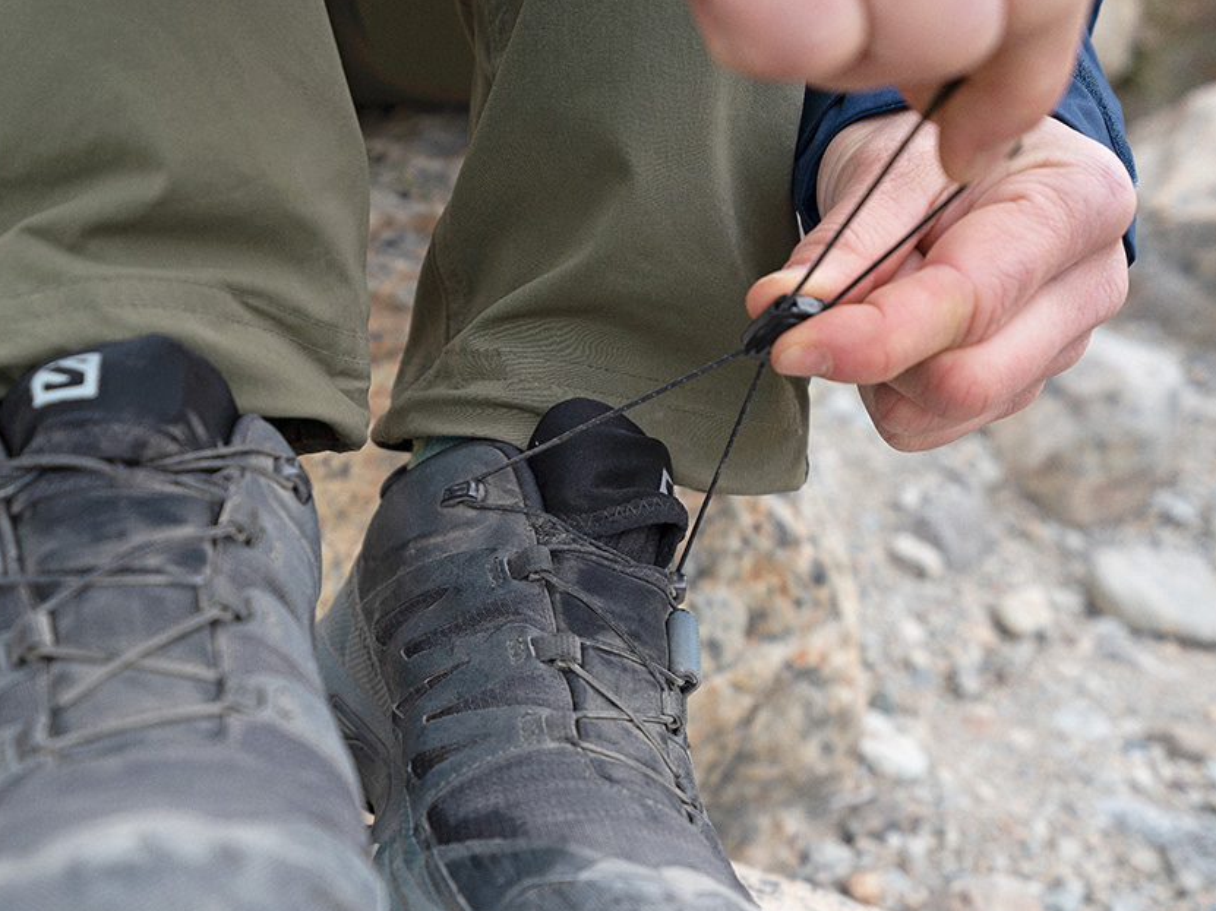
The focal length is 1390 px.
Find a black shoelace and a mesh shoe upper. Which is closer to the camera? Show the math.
Black shoelace: pixel (764, 334), depth ≈ 39.0 cm
Mesh shoe upper: pixel (129, 670), depth ≈ 33.1 cm
Comparison: 33.1 < 39.0
Answer: mesh shoe upper
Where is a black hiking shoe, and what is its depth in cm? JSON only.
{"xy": [556, 774], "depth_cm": 38.0}
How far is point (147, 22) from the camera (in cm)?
37.7
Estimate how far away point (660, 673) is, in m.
0.431
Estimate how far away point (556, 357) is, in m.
0.477
